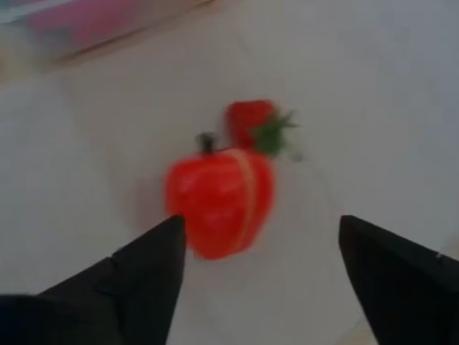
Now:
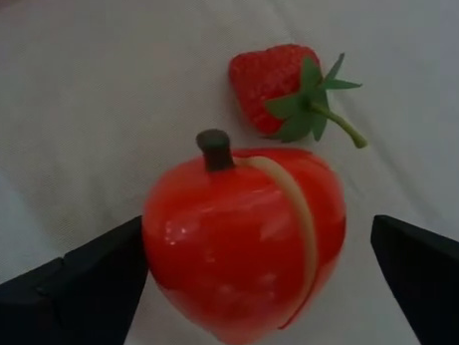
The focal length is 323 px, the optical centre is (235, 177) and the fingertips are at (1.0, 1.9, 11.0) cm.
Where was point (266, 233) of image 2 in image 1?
[230, 188]
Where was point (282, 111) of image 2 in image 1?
[255, 135]
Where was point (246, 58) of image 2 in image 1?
[239, 104]
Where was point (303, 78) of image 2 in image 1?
[268, 119]
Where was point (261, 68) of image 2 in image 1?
[247, 111]
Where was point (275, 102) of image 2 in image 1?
[252, 130]
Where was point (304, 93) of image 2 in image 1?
[268, 127]
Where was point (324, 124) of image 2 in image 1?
[279, 146]
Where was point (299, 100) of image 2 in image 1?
[265, 131]
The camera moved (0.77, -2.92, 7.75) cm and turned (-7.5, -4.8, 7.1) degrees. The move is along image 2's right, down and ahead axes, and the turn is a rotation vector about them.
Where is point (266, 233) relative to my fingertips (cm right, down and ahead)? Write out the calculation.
Match in image 1: (230, 188)
Lens distortion: small
Corrected for the turn = (230, 188) rotated by (7.5, 4.8, -7.1) degrees = (256, 145)
Parallax in y = 145 - 233 = -88 px
Pixels from centre = 145 - 177 = -32 px
Depth = (focal length * move down - pixels from centre * move ahead) / parallax = (323 * (-2.92) - (-32) * 7.75) / (-88) = (-943.16 - (-248)) / (-88) = -695.16 / (-88) = 7.9 cm
Right of the camera = (x - centre x) * depth / focal length = (266 - 235) * 7.9 / 323 = 0.8 cm
Down from the camera = (y - centre y) * depth / focal length = (233 - 177) * 7.9 / 323 = 1.4 cm
From the fingertips = (right, down, depth) - fingertips = (0.8, 1.4, 7.9) - (1.0, 1.9, 11.0) = (-0.2, -0.5, -3.1) cm
Would the fingertips close on that exact spot? maybe
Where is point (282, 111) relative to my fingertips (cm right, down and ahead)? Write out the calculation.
Match in image 1: (255, 135)
Lens distortion: small
Corrected for the turn = (255, 135) rotated by (7.5, 4.8, -7.1) degrees = (275, 87)
Parallax in y = 87 - 111 = -24 px
Pixels from centre = 87 - 177 = -90 px
Depth = (focal length * move down - pixels from centre * move ahead) / parallax = (323 * (-2.92) - (-90) * 7.75) / (-24) = (-943.16 - (-697.5)) / (-24) = -245.66 / (-24) = 10.2 cm
Right of the camera = (x - centre x) * depth / focal length = (282 - 235) * 10.2 / 323 = 1.5 cm
Down from the camera = (y - centre y) * depth / focal length = (111 - 177) * 10.2 / 323 = -2.1 cm
From the fingertips = (right, down, depth) - fingertips = (1.5, -2.1, 10.2) - (1.0, 1.9, 11.0) = (0.5, -4.0, -0.8) cm
Would the fingertips close on that exact spot? no
